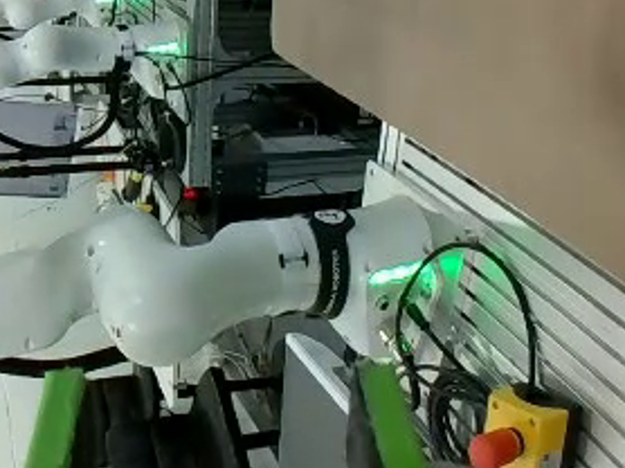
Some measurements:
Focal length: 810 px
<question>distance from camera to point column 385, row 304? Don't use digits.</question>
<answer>Ninety-three centimetres.</answer>
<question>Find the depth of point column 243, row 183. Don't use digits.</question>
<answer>Two hundred thirteen centimetres.</answer>
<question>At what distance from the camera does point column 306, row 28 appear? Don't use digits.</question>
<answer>Ninety-two centimetres.</answer>
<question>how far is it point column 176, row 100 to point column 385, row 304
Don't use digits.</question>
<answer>One hundred seventeen centimetres.</answer>
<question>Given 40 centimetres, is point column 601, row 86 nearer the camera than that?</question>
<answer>No.</answer>
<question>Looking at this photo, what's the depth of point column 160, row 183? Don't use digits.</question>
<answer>Two hundred five centimetres.</answer>
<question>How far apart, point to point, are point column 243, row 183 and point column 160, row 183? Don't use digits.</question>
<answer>Twenty-two centimetres.</answer>
